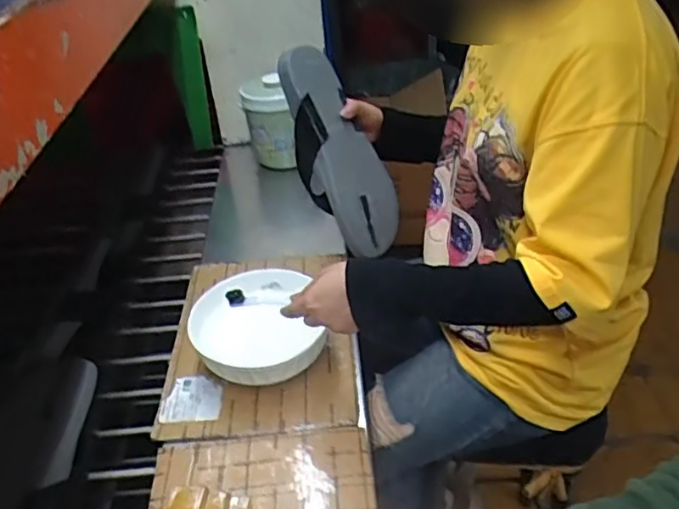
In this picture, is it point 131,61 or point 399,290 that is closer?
point 399,290

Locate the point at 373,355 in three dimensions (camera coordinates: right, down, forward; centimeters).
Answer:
(5.7, 17.2, 108.8)

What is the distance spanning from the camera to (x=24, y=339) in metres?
1.036

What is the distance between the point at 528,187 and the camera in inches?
26.14

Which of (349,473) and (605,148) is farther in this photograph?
(349,473)

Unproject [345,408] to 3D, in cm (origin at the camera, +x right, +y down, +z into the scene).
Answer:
(0.8, 18.2, 75.2)

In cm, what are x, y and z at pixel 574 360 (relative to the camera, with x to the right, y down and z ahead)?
(30.8, 13.9, 83.5)

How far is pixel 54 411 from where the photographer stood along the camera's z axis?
0.727 metres

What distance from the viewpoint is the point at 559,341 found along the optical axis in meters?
0.836

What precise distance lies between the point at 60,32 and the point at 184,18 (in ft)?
2.312

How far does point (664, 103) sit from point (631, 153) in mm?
68

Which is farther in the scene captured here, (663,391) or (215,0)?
(663,391)

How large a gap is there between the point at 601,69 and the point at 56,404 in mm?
680

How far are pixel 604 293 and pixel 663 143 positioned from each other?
0.543 feet

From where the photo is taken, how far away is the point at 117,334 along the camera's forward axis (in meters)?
0.963

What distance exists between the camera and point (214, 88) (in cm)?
138.4

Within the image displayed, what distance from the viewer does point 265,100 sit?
1171 mm

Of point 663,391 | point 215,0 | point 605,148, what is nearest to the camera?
point 605,148

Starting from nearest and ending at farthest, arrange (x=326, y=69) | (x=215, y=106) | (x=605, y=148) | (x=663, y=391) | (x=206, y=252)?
(x=605, y=148)
(x=326, y=69)
(x=206, y=252)
(x=215, y=106)
(x=663, y=391)

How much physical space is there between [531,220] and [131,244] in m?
0.779

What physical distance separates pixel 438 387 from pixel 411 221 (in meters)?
0.769

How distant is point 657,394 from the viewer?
5.830 ft

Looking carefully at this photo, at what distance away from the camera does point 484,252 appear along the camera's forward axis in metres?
0.823
